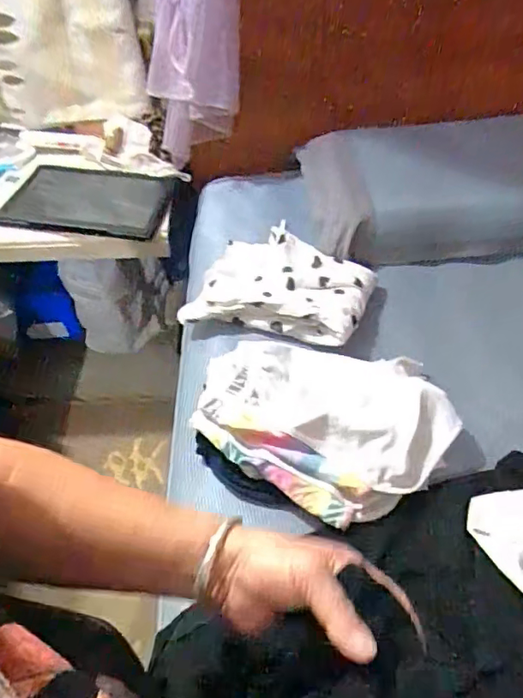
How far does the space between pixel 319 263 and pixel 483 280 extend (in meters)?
0.310

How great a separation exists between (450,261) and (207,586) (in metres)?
0.840

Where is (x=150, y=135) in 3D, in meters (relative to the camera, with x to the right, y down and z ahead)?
(-0.266, -0.511, 1.246)

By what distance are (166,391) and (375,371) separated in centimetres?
85.4

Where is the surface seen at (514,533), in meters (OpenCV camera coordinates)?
(0.312, 0.228, 0.640)

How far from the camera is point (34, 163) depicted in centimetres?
125.4

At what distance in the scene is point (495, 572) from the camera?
2.033 feet

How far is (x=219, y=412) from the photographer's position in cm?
71.5

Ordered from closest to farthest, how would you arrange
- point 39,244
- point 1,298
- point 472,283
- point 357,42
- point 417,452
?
1. point 417,452
2. point 357,42
3. point 472,283
4. point 39,244
5. point 1,298

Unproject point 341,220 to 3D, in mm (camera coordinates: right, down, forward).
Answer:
(158, -252, 1022)

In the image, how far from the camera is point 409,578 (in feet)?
2.023

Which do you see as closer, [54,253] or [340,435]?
[340,435]

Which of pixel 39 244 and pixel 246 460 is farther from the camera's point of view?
pixel 39 244

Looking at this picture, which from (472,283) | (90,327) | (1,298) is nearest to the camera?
(472,283)

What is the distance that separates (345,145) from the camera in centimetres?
110.3

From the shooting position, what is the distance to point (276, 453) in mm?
686

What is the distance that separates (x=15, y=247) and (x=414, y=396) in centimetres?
87.5

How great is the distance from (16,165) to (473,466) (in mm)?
1205

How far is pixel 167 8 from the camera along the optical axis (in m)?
1.036

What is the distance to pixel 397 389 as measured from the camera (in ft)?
2.418

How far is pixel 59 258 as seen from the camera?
1.115 metres

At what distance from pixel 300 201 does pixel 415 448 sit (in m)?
0.676

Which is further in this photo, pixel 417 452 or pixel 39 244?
pixel 39 244
